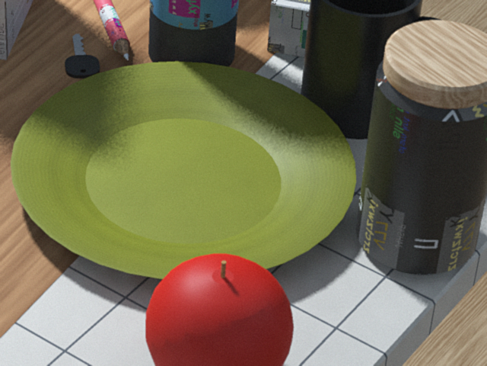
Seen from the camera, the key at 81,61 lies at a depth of 114.2 centimetres.
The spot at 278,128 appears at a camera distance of 108.6 centimetres.
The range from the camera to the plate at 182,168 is 105.8 centimetres.
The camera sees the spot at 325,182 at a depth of 104.2 centimetres.
